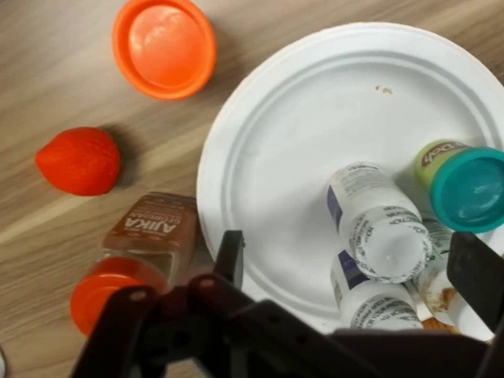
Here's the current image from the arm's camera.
- When adding a border on one side to centre the orange plushie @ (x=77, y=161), which side gets the border, right or left?
= left
- If the camera had to face the orange plushie squarely, which way would it rotate, left or right?
= left
